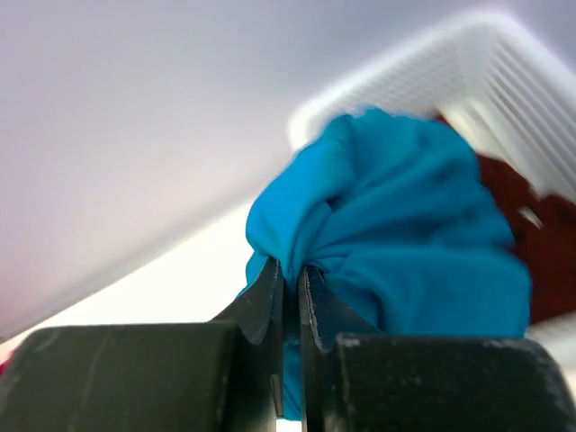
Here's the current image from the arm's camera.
Q1. How long would a straight line from the surface at (539, 231) to the surface at (179, 309) be?
A: 0.315 m
B: 0.796 m
C: 0.501 m
D: 1.264 m
A1. C: 0.501 m

Q2. Report the depth value at the surface at (103, 255).
A: 0.631 m
B: 0.314 m
A2. A: 0.631 m

Q3. Nearer to camera: the surface at (305, 108), or the surface at (539, 231)?
A: the surface at (539, 231)
B: the surface at (305, 108)
A3. A: the surface at (539, 231)

Q4. What's the straight distance from the surface at (305, 108) over to the surface at (439, 101)?
A: 0.180 m
B: 0.319 m
A4. A: 0.180 m

Q5. Can you tell me whether the surface at (439, 101) or the surface at (511, 70) is closer to the camera?
A: the surface at (511, 70)
B: the surface at (439, 101)
A5. A: the surface at (511, 70)

Q6. Which is closer: the surface at (148, 53), the surface at (179, 309)?
A: the surface at (148, 53)
B: the surface at (179, 309)
A6. A: the surface at (148, 53)

Q7. In three-dimensional space, how far apart are the surface at (103, 255) and the surface at (148, 53)?
A: 0.409 m
B: 1.080 m
C: 0.251 m
D: 0.664 m
A7. A: 0.409 m

